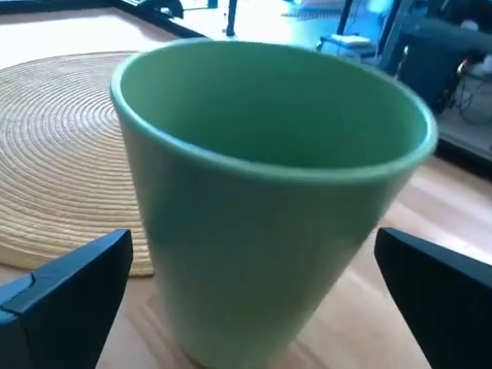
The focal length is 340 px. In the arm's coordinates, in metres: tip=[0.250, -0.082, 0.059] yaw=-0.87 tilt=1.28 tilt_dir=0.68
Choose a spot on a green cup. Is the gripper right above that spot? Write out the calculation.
Green cup: pixel (268, 183)
Where the gripper would land: (242, 352)
Gap right in the image ≈ -0.005 m (measured parallel to the ground, though from here the point appears right of the landing spot)
Gap up in the image ≈ -0.026 m (measured parallel to the ground, though from here the point appears above the landing spot)
Image right, in the arm's axes = (cos(yaw), sin(yaw)) = (cos(-0.87), sin(-0.87)) = (0.645, -0.764)
Image up, in the arm's axes = (-sin(yaw), cos(yaw)) = (0.764, 0.645)
Move = gap right * image right + gap up * image up = -0.005 * (0.645, -0.764) + (-0.026) * (0.764, 0.645) = (-0.023, -0.013) m
Target = tip + move = (0.250, -0.082) + (-0.023, -0.013) = (0.227, -0.095) m
Length of the move = sqrt((-0.023)^2 + (-0.013)^2) = 0.026 m
Lined up (within 0.02 m)? 0.026 >= 0.02, so no
